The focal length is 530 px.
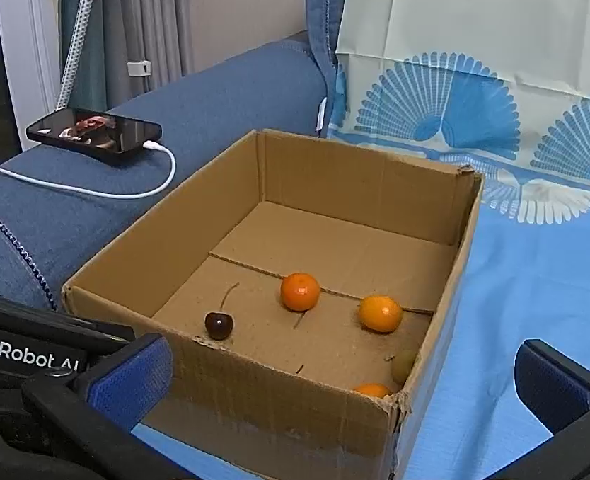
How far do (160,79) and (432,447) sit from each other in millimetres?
1002

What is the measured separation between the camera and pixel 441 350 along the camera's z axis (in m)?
0.421

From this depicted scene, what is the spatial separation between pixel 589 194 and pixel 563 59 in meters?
0.208

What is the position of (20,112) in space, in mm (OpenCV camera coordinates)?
(-669, -297, 1131)

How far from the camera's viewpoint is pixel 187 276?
55.9 cm

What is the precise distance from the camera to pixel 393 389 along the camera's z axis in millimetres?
427

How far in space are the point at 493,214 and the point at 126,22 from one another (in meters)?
0.756

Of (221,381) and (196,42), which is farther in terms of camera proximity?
(196,42)

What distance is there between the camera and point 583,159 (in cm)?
71.4

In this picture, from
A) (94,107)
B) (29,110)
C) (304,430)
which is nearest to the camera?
(304,430)

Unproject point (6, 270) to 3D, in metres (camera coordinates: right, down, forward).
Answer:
(-0.241, 0.028, 0.396)

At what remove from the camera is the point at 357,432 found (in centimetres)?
32.0

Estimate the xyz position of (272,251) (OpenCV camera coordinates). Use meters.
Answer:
(-0.025, 0.013, 0.599)

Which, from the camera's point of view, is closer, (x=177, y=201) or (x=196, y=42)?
(x=177, y=201)

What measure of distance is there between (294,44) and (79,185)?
0.554m

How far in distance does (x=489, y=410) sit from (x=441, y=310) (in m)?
0.134

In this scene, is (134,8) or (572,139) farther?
(134,8)

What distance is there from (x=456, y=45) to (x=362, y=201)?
1.078 ft

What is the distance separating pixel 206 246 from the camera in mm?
583

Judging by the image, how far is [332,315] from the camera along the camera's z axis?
1.684ft

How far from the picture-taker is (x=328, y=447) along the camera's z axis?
34.0cm

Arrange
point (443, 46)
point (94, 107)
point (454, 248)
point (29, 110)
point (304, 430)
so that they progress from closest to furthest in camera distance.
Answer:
point (304, 430), point (454, 248), point (443, 46), point (94, 107), point (29, 110)

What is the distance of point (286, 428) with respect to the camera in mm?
347
